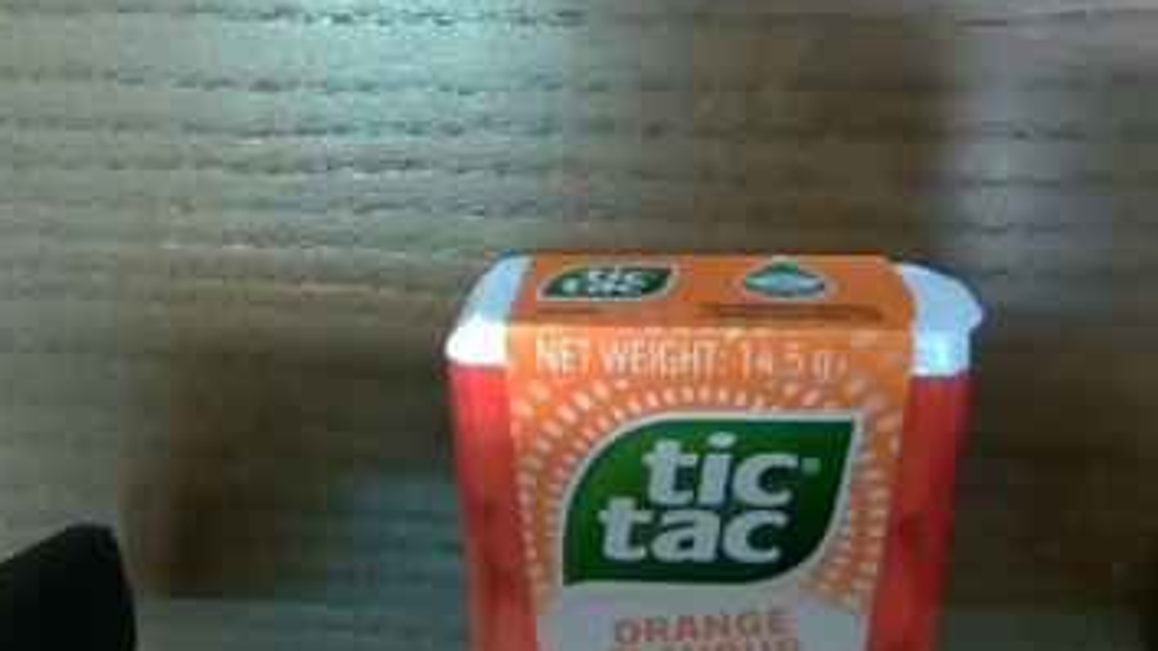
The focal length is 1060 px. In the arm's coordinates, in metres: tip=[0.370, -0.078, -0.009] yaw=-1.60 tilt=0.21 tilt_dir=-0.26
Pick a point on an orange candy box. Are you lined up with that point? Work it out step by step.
Orange candy box: pixel (721, 521)
Spot straight below the gripper: (621, 604)
Error right in the image ≈ 0.008 m
Error up in the image ≈ 0.016 m
Image right, in the arm's axes = (cos(yaw), sin(yaw)) = (cos(-1.60), sin(-1.60)) = (-0.029, -1.000)
Image up, in the arm's axes = (-sin(yaw), cos(yaw)) = (1.000, -0.029)
Move = error right * image right + error up * image up = 0.008 * (-0.029, -1.000) + 0.016 * (1.000, -0.029) = (0.016, -0.008) m
New position = tip + move = (0.370, -0.078) + (0.016, -0.008) = (0.386, -0.086) m
Length of the move = sqrt(0.016^2 + (-0.008)^2) = 0.018 m
Lined up (within 0.02 m)? 0.018 < 0.02, so yes
